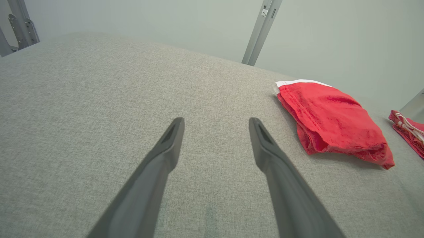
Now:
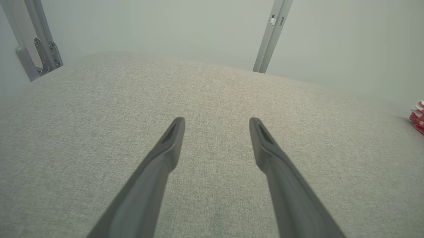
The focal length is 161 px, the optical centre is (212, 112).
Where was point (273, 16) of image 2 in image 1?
[264, 7]
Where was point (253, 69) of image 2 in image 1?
[242, 61]
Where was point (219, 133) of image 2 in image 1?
[193, 124]
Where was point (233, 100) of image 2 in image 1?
[213, 91]
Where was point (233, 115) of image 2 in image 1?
[211, 107]
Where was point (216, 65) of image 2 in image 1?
[200, 54]
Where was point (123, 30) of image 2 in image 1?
[106, 10]
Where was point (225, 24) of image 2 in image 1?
[215, 11]
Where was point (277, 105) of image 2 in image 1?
[258, 99]
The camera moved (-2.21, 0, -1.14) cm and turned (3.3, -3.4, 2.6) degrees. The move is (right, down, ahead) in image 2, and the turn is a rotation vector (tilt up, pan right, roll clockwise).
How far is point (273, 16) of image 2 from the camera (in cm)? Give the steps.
Match in image 1: (264, 7)
Lens distortion: small
Corrected for the turn = (264, 7) rotated by (-3.3, 3.4, -2.6) degrees = (268, 15)
Disparity in x = 268 − 273 = -5 px, too small to triangulate
Depth by eye ≈ 64.0 cm
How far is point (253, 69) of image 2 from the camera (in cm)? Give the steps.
Match in image 1: (242, 61)
Lens distortion: small
Corrected for the turn = (242, 61) rotated by (-3.3, 3.4, -2.6) degrees = (249, 69)
Disparity in x = 249 − 253 = -4 px, too small to triangulate
Depth by eye ≈ 77.7 cm
